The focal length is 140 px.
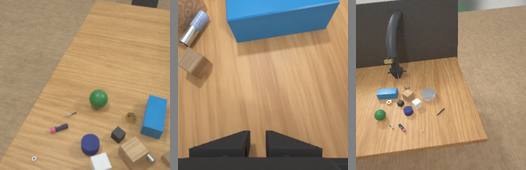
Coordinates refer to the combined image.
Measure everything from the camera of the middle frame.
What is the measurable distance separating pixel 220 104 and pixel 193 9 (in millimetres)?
130

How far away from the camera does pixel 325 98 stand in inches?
5.91

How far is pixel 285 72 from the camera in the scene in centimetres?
16.2

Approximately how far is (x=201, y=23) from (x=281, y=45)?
11.0 centimetres

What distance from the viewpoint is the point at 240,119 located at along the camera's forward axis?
153 millimetres

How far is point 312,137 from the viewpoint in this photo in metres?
0.142

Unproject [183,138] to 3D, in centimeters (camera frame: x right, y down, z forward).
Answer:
(-9.0, 6.0, 15.3)

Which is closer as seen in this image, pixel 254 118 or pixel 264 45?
pixel 254 118

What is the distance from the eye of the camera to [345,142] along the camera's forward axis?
138 millimetres

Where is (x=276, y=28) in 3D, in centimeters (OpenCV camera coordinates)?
(1.5, -6.6, 15.9)

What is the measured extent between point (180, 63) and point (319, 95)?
0.159 m

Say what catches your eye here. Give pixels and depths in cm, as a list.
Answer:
- battery [194, 28]: 17.4 cm
- block [194, 63]: 14.8 cm

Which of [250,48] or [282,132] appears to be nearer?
[282,132]

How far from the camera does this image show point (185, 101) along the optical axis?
16.4cm

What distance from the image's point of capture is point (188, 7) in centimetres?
17.0

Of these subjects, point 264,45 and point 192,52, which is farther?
point 264,45

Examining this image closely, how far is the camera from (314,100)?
151 millimetres

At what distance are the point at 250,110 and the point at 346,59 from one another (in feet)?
0.418
